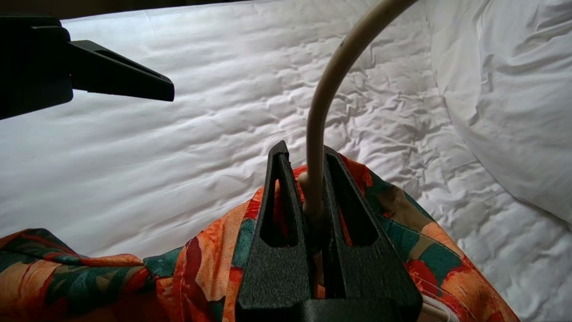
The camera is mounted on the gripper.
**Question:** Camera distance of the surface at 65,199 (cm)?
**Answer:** about 47.8 centimeters

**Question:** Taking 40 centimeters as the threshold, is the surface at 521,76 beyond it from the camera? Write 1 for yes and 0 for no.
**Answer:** 1

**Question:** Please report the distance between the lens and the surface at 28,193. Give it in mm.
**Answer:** about 466 millimeters

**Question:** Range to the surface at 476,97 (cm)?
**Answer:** about 78.3 centimeters

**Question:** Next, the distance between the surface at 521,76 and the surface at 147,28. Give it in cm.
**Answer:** about 89.3 centimeters

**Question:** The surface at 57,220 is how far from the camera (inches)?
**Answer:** about 18.1 inches

